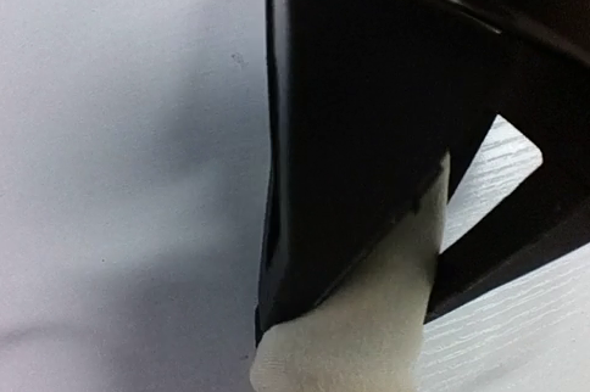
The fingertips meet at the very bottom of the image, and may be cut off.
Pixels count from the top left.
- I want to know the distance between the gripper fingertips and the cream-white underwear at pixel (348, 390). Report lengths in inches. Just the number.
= 1.4
